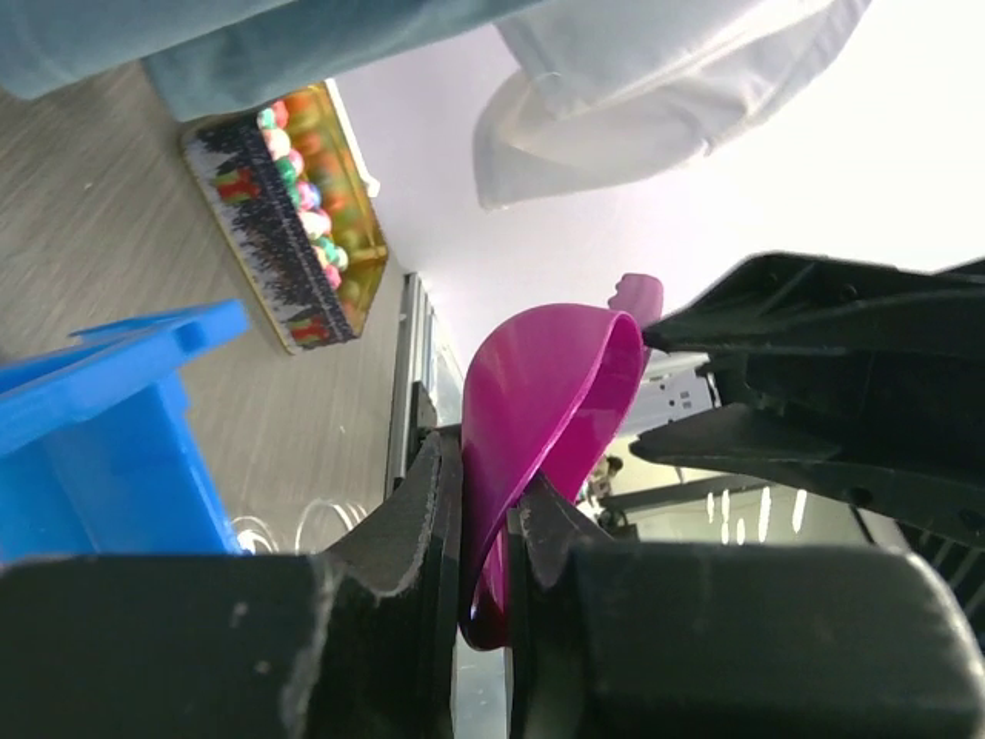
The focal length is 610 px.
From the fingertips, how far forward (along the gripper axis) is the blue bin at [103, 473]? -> 1.6 inches
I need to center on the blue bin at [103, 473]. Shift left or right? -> Left
